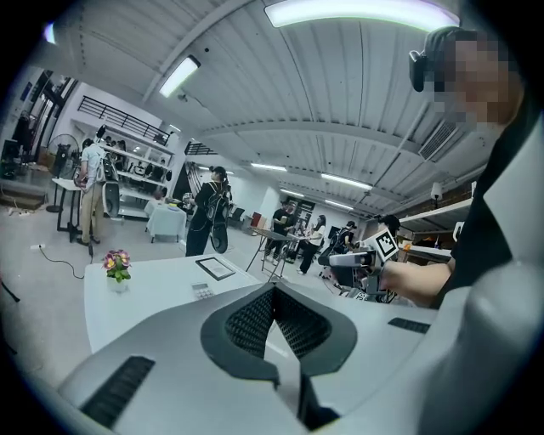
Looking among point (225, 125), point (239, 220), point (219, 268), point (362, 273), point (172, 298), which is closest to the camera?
point (362, 273)

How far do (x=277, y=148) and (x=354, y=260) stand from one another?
11.717ft

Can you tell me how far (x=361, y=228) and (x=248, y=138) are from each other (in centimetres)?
486.7

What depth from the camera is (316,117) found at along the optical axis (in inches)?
67.85

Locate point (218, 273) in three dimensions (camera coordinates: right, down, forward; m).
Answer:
(-0.311, 0.313, 0.672)

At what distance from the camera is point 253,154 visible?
403.0 cm

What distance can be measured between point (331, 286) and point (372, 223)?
9.537 ft

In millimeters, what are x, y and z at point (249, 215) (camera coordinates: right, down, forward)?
(-900, -134, 5011)

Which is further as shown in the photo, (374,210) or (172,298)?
(374,210)

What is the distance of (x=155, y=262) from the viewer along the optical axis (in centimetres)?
50.6

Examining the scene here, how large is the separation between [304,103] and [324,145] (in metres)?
1.10

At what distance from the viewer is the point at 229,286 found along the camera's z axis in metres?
0.61

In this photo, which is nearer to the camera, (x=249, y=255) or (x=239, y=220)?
(x=249, y=255)

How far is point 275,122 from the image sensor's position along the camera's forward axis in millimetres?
2144

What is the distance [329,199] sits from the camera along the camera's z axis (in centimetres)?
456.2

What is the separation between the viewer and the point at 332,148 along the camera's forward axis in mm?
2364

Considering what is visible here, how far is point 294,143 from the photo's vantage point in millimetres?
2711
